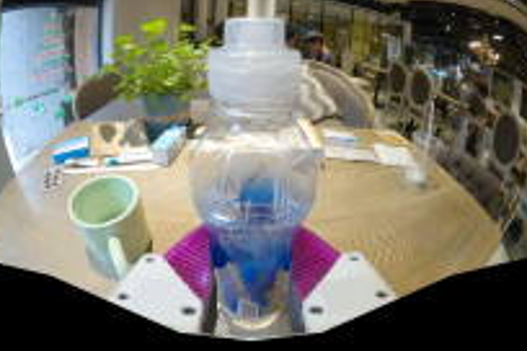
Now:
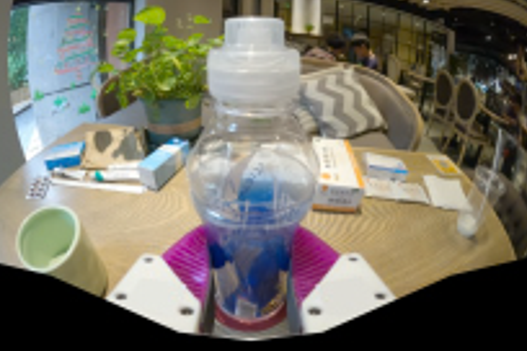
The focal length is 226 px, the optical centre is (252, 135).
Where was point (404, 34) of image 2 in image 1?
[358, 28]
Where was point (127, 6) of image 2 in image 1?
[96, 11]
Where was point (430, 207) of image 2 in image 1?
[379, 165]
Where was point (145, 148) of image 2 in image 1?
[147, 136]
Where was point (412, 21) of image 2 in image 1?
[366, 16]
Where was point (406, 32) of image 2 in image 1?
[360, 26]
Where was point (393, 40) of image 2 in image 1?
[347, 34]
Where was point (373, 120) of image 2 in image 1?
[328, 108]
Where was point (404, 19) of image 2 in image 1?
[358, 14]
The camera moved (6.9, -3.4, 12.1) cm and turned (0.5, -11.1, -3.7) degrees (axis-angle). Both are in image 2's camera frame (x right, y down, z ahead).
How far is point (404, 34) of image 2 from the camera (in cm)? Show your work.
In image 1: (358, 28)
Lens distortion: too large to triangulate
Depth by eye ≈ 470.8 cm
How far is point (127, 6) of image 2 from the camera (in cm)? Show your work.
In image 1: (96, 11)
Lens distortion: too large to triangulate
Depth by eye ≈ 139.5 cm
